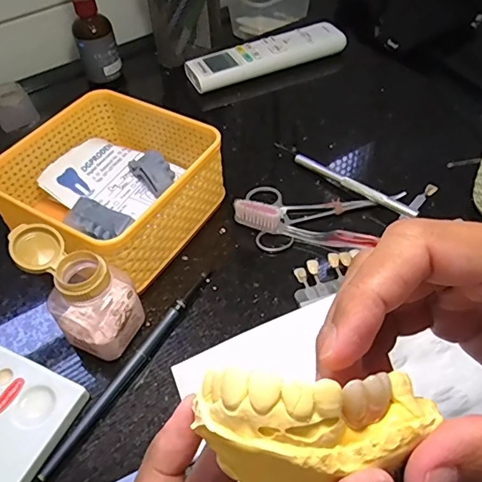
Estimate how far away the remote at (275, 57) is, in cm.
51.1
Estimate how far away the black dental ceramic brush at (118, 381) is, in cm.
30.0
